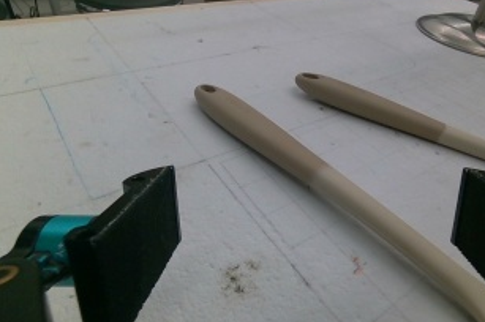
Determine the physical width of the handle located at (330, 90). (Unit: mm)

19 millimetres

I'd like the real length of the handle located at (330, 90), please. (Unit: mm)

114 millimetres

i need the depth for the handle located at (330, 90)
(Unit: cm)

25.8 centimetres

